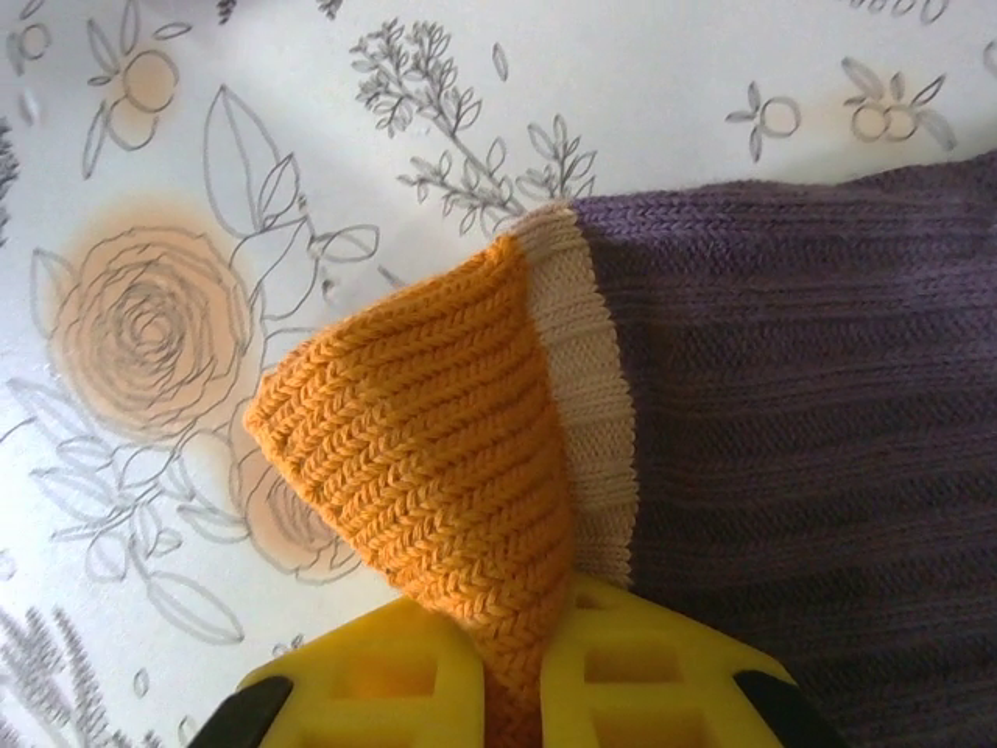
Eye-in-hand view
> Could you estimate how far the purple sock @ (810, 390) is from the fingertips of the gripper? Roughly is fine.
54 millimeters
